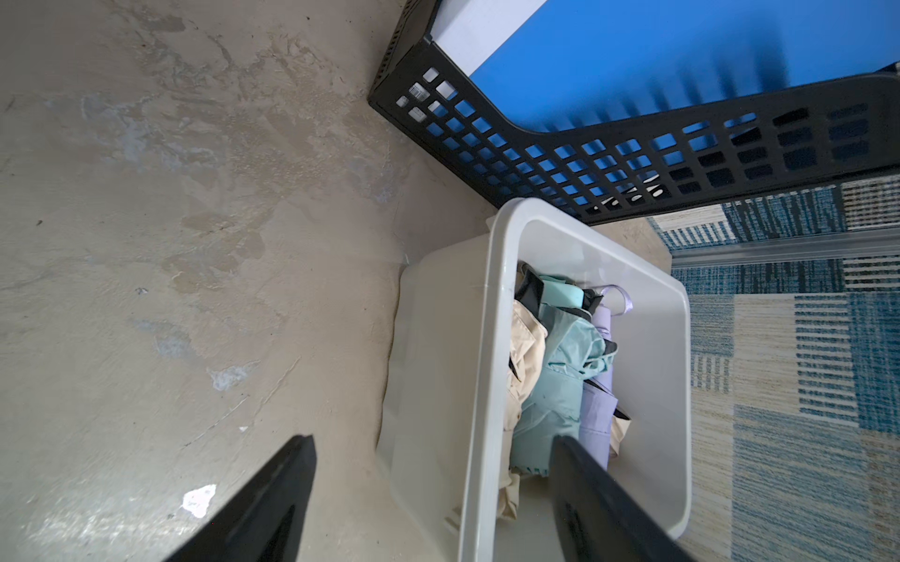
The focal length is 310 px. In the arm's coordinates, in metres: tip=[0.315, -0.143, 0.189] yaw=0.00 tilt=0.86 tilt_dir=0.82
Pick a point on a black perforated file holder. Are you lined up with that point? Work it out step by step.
Black perforated file holder: pixel (789, 139)
Going straight down, the gripper lands at: (289, 370)
Offset right in the image ≈ 0.244 m
Offset up in the image ≈ 0.144 m
Image right, in the arm's axes = (cos(yaw), sin(yaw)) = (cos(0.00), sin(0.00)) = (1.000, 0.000)
Image up, in the arm's axes = (-sin(yaw), cos(yaw)) = (0.000, 1.000)
Move = offset right · image right + offset up · image up = 0.244 · (1.000, 0.000) + 0.144 · (0.000, 1.000) = (0.244, 0.144) m
Goal = tip + move = (0.315, -0.143) + (0.244, 0.144) = (0.559, 0.001) m
Distance to move = √(0.244² + 0.144²) = 0.283 m
Lined up (within 0.02 m)? 0.283 ≥ 0.02, so no
